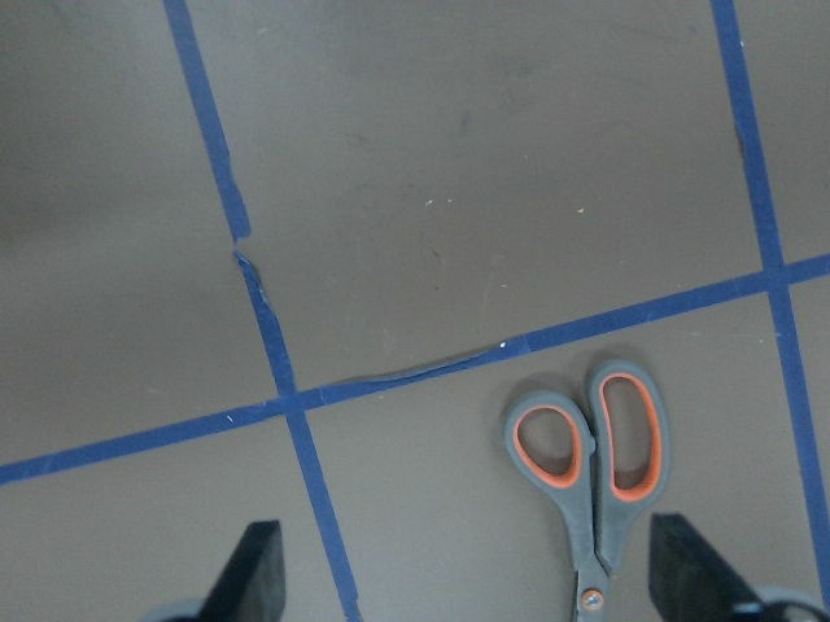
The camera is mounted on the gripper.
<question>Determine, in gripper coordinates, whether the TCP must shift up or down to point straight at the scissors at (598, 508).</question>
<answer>The gripper should go down.</answer>
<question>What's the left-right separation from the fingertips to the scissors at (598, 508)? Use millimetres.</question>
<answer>Close to 74 millimetres to the right.</answer>
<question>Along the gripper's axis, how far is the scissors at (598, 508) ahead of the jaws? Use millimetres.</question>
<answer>That'd be 126 millimetres.</answer>
